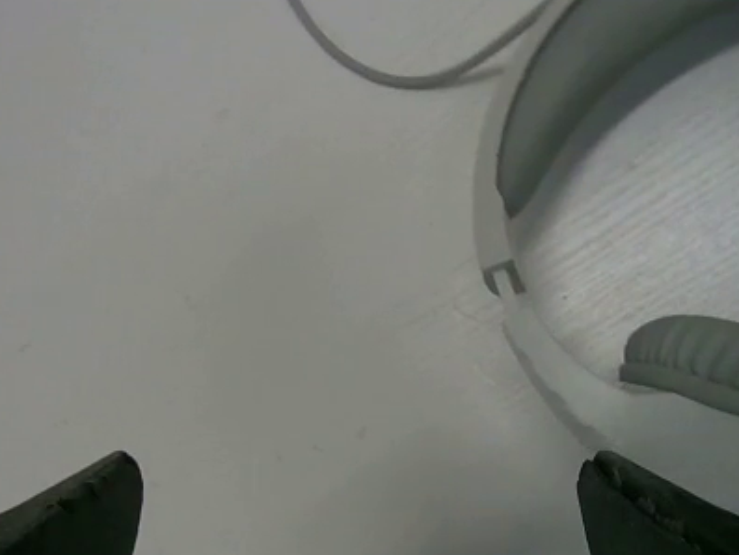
Prompt: How far is the curved white headband at 505,159 from me, looking through this camera?
Response: 24.0 cm

Prompt: How far do you reckon pixel 15,269 is from the curved white headband at 505,159?
Response: 24.1 cm

Prompt: is pixel 15,269 more distant from the lens than pixel 713,81
Answer yes or no.
Response: Yes

Prompt: Report the depth value at pixel 466,69.
Response: 28.2 cm

Prompt: Depth to pixel 537,60, please.
Response: 24.5 cm

Prompt: Could you estimate how far pixel 103,213 is from the camera?
Response: 33.4 cm

